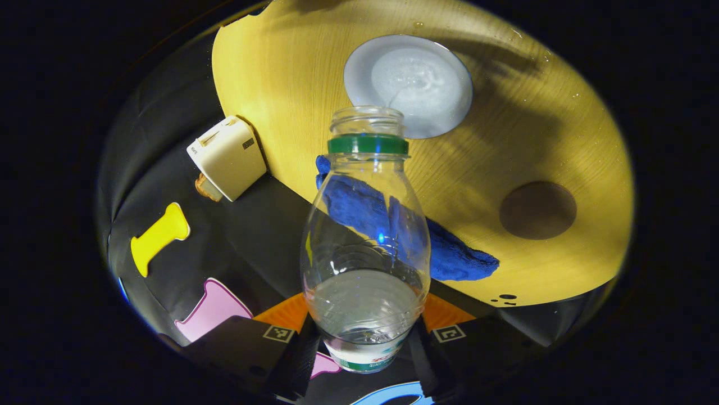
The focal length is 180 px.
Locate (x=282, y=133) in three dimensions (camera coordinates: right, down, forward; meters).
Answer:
(-0.143, -0.151, 0.284)

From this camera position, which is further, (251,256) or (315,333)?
(251,256)

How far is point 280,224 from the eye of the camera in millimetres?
366

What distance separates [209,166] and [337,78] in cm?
34.9

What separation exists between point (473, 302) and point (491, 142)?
487mm

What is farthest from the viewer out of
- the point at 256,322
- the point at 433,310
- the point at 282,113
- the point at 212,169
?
the point at 212,169

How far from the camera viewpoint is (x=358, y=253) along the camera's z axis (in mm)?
72

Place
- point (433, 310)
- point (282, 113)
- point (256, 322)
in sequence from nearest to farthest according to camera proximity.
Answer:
point (256, 322) < point (433, 310) < point (282, 113)

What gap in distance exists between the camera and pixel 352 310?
70 millimetres

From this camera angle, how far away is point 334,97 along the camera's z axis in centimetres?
16.9

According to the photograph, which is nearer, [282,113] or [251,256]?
[282,113]

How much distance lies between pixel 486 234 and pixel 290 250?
1.154ft

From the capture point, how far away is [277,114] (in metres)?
0.239

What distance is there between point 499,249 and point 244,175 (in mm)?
581

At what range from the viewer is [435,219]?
0.239 meters

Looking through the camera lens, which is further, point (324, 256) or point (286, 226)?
point (286, 226)

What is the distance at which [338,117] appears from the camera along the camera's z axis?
0.076 meters

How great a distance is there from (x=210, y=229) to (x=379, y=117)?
0.448m

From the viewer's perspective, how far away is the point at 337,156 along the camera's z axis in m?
0.077

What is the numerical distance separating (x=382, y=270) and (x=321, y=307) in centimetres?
3.9

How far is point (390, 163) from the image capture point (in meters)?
0.076

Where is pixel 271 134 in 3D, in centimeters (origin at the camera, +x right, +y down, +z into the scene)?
(-17.8, -16.3, 30.4)

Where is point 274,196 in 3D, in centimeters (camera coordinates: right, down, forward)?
(-20.8, -2.8, 40.5)
